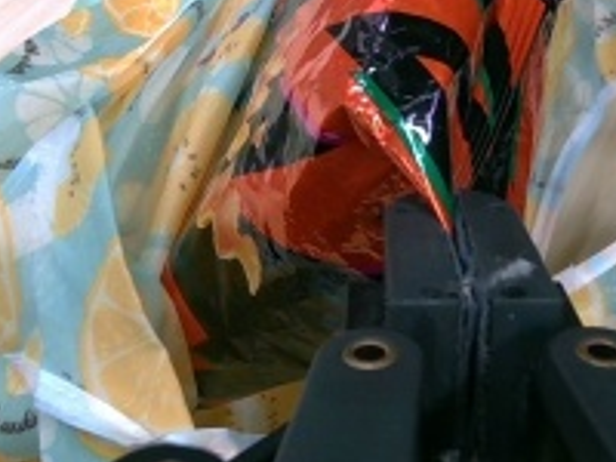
farthest of pixel (525, 383) and pixel (346, 1): pixel (346, 1)
pixel (602, 29) distance from viewpoint (millimeters): 335
closest between pixel (87, 23) and pixel (457, 331): pixel (457, 331)
dist pixel (87, 23) to pixel (602, 29) (millimeters): 264
pixel (448, 269) depth (from camera) (millimeters): 85
camera depth of pixel (143, 408) (millimeters): 186
pixel (457, 331) distance from pixel (448, 269) (millimeters): 9
Distance (pixel (525, 383), pixel (143, 408)) (millimeters): 131
